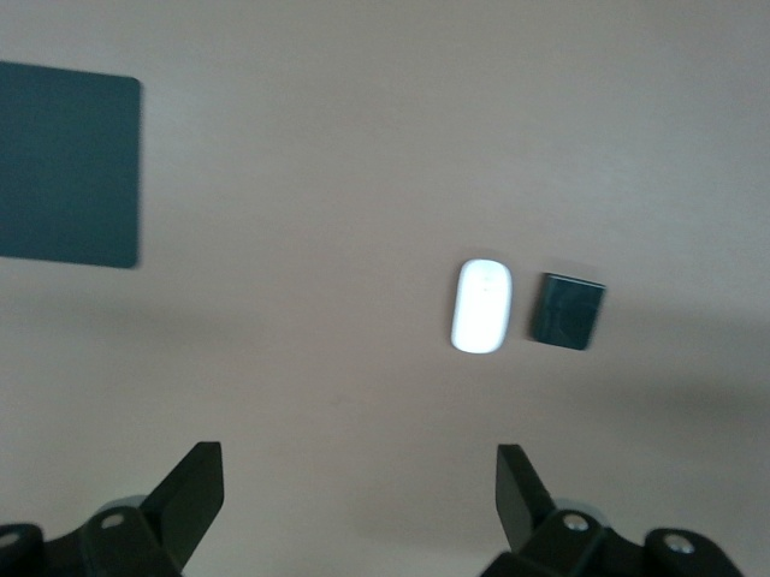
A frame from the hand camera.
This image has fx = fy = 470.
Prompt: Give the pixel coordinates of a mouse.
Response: (481, 307)

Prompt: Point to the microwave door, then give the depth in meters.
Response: No microwave door in view

